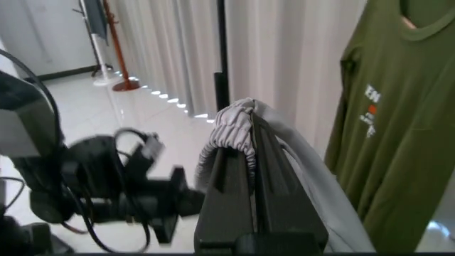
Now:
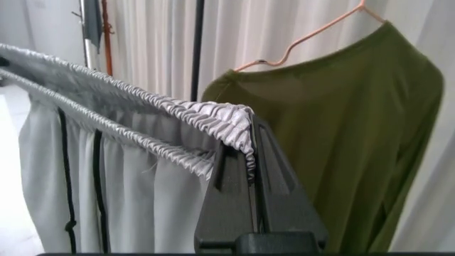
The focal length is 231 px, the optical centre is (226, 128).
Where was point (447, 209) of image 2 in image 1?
out of view
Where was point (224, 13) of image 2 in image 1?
out of view
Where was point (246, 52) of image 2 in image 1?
[259, 13]
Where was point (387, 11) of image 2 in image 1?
out of view
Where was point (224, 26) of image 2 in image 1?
out of view
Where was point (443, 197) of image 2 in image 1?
out of view
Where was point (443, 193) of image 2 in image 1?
out of view
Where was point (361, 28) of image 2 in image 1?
out of view
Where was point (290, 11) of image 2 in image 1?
out of view
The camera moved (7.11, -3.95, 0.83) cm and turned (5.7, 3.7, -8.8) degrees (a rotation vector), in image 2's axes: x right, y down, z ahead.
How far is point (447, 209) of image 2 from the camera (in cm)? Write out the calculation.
Same point in image 1: out of view, so can't triangulate
Estimated depth ≈ 76.5 cm
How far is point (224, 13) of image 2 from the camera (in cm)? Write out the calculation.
Same point in image 1: out of view, so can't triangulate
Estimated depth ≈ 142.1 cm
